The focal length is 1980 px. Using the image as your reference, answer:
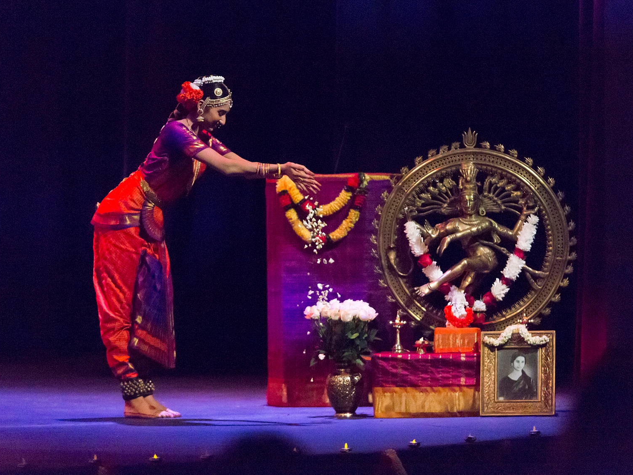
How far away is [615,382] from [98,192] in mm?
5971

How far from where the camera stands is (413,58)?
13696 millimetres

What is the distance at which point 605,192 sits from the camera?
39.7 feet

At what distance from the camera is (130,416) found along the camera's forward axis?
10.7 metres

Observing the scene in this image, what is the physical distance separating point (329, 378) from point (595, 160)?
2470mm

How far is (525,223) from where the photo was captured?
11.8 meters

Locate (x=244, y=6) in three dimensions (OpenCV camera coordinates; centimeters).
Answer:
(-54, -174, 1490)

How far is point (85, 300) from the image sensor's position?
15985mm

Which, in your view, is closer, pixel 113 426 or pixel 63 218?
pixel 113 426

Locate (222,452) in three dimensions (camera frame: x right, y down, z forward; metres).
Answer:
(-0.40, 0.91, 8.44)

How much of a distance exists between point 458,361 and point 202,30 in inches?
189

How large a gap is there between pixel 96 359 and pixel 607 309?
5.20m

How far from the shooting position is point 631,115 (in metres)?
11.8

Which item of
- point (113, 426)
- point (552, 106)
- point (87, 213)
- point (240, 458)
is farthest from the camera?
point (87, 213)

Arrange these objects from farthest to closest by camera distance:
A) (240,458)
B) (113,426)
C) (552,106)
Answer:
(552,106)
(113,426)
(240,458)

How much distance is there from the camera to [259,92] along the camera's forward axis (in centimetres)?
1498

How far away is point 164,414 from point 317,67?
4453 millimetres

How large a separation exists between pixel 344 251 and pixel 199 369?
142 inches

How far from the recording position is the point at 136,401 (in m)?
10.7

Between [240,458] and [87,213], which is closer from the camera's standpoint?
[240,458]

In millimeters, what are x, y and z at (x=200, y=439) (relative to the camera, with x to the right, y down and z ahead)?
(-537, 930, 9147)

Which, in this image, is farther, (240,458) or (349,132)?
(349,132)

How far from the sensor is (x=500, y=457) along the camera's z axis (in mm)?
8296
